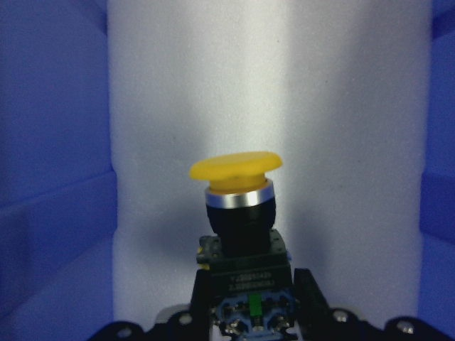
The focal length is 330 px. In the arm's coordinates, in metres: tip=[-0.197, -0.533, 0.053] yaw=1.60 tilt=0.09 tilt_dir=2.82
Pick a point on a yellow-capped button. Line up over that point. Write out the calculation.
Yellow-capped button: at (232, 173)
Where the gripper would land: (246, 263)
Gap right in the image ~ -0.009 m
Gap up in the image ~ 0.056 m
Image right, in the arm's axes = (cos(yaw), sin(yaw)) = (cos(1.60), sin(1.60)) = (-0.029, 1.000)
Image up, in the arm's axes = (-sin(yaw), cos(yaw)) = (-1.000, -0.029)
Move = gap right * image right + gap up * image up = -0.009 * (-0.029, 1.000) + 0.056 * (-1.000, -0.029) = (-0.056, -0.011) m
Target = tip + move = (-0.197, -0.533) + (-0.056, -0.011) = (-0.253, -0.544) m
Length of the move = sqrt((-0.056)**2 + (-0.011)**2) = 0.057 m
Lined up already (within 0.02 m)? 0.057 >= 0.02, so no
